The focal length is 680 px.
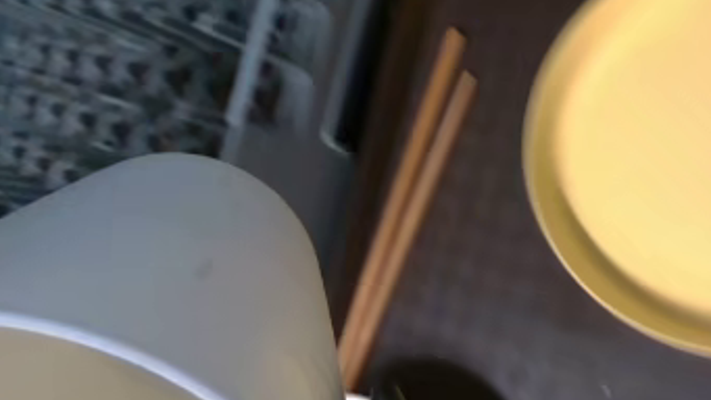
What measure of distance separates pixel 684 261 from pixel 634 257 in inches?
0.84

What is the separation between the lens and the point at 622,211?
1.069 ft

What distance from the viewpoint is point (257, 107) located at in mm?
366

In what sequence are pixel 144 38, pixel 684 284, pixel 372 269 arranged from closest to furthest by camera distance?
1. pixel 684 284
2. pixel 372 269
3. pixel 144 38

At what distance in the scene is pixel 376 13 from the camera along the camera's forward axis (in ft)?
1.36

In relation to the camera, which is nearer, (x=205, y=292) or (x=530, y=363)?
(x=205, y=292)

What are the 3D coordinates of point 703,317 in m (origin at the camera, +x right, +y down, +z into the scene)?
(0.152, 0.052, 0.299)

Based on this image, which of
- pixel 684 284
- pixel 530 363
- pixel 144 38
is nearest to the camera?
pixel 684 284

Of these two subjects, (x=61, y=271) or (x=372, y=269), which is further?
(x=372, y=269)

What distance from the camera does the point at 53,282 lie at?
3.04 inches

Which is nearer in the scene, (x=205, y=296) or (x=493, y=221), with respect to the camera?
(x=205, y=296)

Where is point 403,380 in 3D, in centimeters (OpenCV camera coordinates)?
(2.7, 10.3, 38.9)

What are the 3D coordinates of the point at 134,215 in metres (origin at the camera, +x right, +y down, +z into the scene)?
(-0.032, 0.002, 0.098)

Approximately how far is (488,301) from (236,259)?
0.933 ft

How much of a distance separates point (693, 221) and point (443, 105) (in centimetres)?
14.9

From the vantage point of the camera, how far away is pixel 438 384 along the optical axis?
376mm

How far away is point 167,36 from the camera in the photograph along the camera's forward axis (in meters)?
0.54

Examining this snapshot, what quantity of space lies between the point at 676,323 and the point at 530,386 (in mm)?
79

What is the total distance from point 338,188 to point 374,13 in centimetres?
11.0

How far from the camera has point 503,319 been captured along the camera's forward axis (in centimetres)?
35.8

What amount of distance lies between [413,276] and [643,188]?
134 millimetres

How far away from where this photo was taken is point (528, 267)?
35.4cm

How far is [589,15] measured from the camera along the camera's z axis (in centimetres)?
32.9
